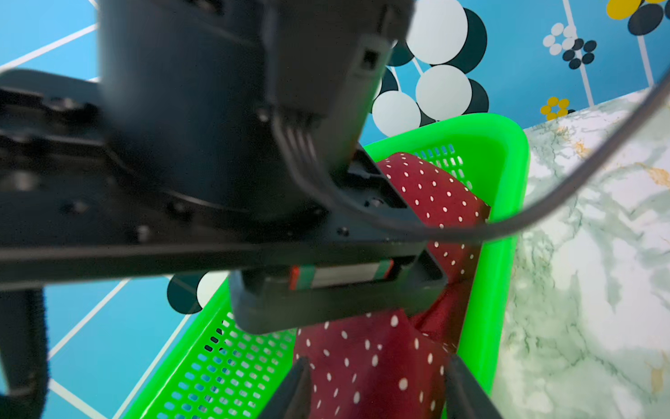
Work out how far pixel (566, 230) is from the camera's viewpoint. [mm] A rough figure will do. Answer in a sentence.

In this image, the depth of pixel (566, 230) is roughly 224 mm.

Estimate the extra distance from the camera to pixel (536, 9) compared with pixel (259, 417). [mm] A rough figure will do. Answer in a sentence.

Along the optical axis, pixel (536, 9) lies beyond pixel (259, 417) by 216 mm.

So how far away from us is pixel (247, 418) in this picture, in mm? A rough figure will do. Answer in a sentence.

From the look of it, pixel (247, 418) is 298 mm from the camera.

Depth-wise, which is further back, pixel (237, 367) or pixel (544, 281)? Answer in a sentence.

Depth comparison of pixel (237, 367) and pixel (544, 281): the farther is pixel (237, 367).

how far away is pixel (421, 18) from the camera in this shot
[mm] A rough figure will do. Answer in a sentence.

The image puts pixel (421, 18) at a depth of 342 mm.

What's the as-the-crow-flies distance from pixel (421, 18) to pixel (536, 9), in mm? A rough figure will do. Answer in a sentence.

From pixel (421, 18) to pixel (536, 9) it is 121 mm.

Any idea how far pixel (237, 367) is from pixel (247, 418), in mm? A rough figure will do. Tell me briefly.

Straight-line distance, pixel (237, 367) to pixel (247, 418): 42 mm.

